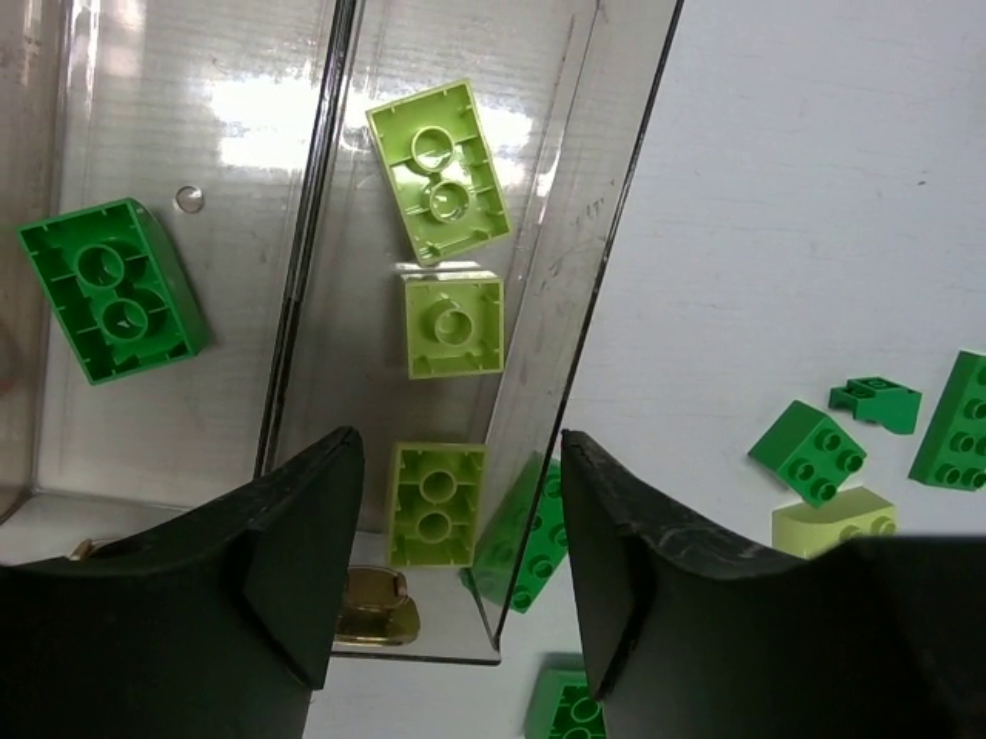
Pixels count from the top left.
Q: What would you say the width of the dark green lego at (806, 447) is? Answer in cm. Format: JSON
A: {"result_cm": 3.6}
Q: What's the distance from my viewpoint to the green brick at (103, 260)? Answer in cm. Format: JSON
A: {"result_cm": 17.5}
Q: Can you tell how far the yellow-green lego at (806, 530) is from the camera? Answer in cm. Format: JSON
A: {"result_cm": 26.5}
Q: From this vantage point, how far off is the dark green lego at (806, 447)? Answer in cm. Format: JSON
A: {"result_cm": 24.5}
